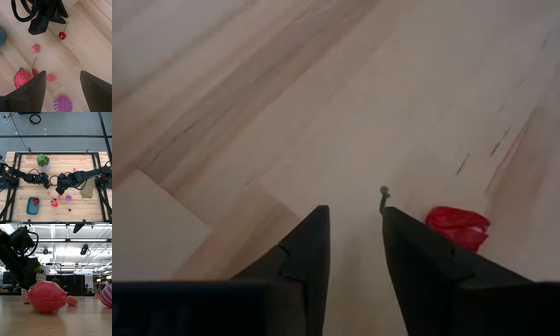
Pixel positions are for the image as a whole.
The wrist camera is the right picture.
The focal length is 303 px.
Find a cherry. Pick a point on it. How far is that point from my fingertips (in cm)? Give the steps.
Where the fingertips would meet: at (356, 224), depth ≈ 11.0 cm
Cherry: at (457, 227), depth ≈ 12.6 cm
Ahead = object depth - fingertip depth = 12.6 - 11.0 = 1.6 cm
Right of the fingertips ≈ 4.4 cm
Down from the fingertips ≈ 0.4 cm
Straight-line distance = sqrt(ahead^2 + right^2 + down^2) = sqrt(1.6^2 + 4.4^2 + 0.4^2) = 4.7 cm
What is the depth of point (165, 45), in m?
0.145
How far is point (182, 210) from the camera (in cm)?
12.1
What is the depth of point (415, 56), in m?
0.171
